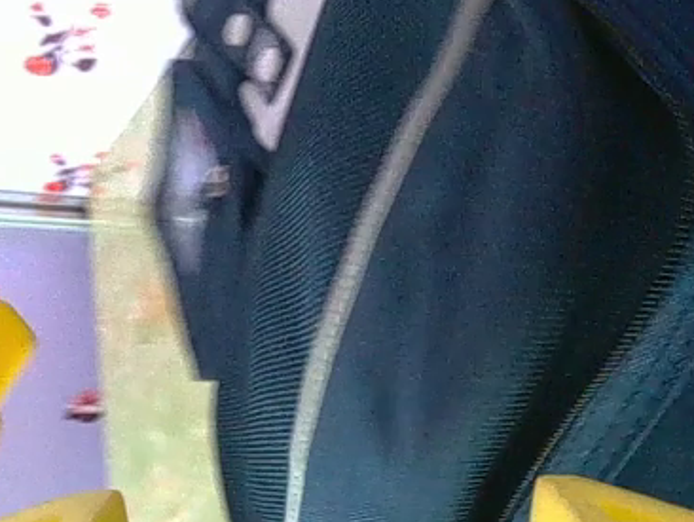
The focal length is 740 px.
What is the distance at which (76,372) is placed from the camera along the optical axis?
829mm

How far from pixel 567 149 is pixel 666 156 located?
27 millimetres

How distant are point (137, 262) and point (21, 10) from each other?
245mm

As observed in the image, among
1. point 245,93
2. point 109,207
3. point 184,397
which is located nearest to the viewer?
point 245,93

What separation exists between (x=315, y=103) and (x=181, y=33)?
0.40 meters

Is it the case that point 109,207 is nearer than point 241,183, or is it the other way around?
point 241,183

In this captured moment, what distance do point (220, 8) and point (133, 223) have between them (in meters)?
0.39

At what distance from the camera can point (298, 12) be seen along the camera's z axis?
293 mm

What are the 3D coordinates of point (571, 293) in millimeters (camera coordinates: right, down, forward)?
(53, 7, 177)

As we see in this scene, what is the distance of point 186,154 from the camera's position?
0.41m

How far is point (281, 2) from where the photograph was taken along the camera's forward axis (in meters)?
0.30

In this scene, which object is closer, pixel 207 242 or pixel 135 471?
pixel 207 242

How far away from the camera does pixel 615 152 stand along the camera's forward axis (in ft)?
0.59

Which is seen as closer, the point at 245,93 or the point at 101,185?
the point at 245,93

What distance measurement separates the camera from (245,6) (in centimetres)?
32.8

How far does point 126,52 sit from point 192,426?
0.32 meters

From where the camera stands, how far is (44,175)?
79.8cm

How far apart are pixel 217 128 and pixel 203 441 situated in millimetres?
295

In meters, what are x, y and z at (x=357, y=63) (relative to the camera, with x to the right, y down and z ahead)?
(0.003, -0.064, 0.238)

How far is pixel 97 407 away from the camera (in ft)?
2.72

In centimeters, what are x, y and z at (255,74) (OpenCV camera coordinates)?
(-4.1, -8.2, 32.2)

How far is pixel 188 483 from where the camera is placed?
1.931ft

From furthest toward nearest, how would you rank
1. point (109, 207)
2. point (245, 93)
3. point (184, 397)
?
point (109, 207) → point (184, 397) → point (245, 93)
